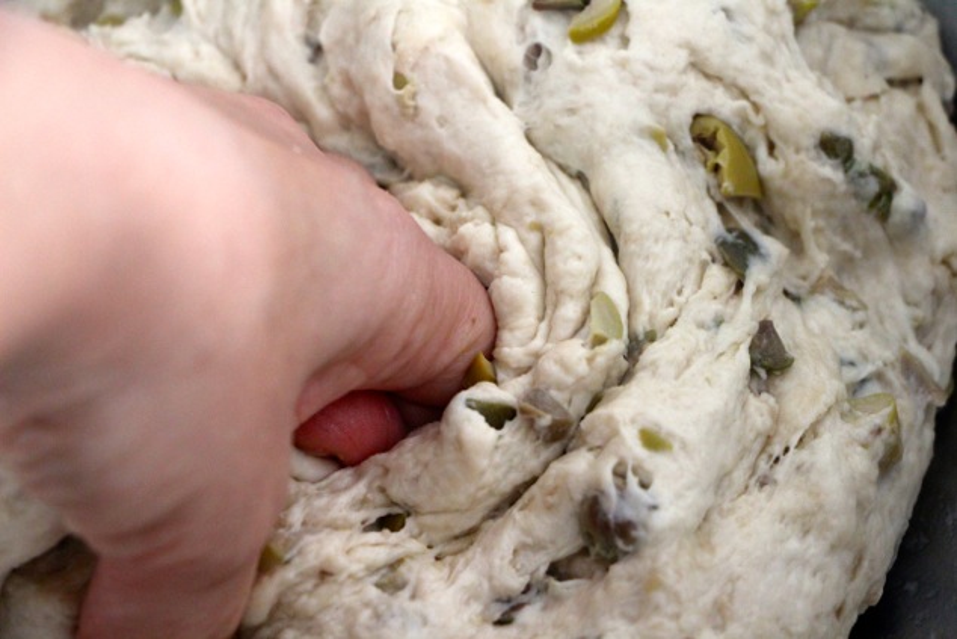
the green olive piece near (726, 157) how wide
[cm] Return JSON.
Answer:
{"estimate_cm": 0.8}
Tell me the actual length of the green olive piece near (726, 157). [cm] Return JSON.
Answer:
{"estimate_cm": 1.8}
